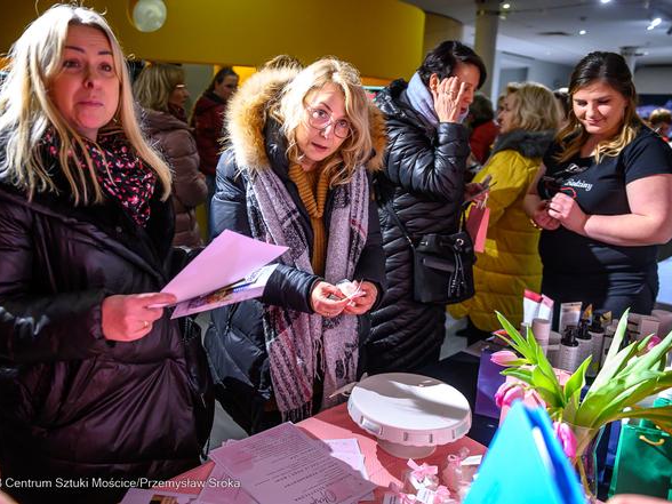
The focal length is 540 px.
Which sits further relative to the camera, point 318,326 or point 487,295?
point 487,295

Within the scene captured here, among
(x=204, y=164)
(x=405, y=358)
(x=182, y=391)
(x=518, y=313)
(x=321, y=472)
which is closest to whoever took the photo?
(x=321, y=472)

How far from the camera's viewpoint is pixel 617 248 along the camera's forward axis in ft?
6.35

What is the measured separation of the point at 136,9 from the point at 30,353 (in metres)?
3.61

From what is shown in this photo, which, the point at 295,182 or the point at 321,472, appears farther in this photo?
the point at 295,182

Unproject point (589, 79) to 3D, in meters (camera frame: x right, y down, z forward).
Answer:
(0.90, -0.62, 1.97)

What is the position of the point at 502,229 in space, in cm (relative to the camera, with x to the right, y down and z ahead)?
(84, -12, 277)

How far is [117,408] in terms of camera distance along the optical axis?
3.85ft

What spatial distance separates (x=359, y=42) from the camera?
503 cm

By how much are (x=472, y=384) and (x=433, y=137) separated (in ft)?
3.19

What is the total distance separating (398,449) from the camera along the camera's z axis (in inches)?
46.0

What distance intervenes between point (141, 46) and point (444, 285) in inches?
124

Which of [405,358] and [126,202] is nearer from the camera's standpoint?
[126,202]

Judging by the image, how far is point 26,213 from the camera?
3.43 feet

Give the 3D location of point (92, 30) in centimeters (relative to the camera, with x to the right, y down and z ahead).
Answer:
(-53, -48, 117)

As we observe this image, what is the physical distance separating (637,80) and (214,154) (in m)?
16.3

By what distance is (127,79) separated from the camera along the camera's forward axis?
128cm

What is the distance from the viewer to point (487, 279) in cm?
287

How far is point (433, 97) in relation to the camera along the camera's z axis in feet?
6.80

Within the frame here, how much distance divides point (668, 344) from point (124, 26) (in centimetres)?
406

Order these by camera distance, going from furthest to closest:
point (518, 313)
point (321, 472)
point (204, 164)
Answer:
1. point (204, 164)
2. point (518, 313)
3. point (321, 472)

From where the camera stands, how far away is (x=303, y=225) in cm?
162

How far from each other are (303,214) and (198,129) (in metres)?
3.13
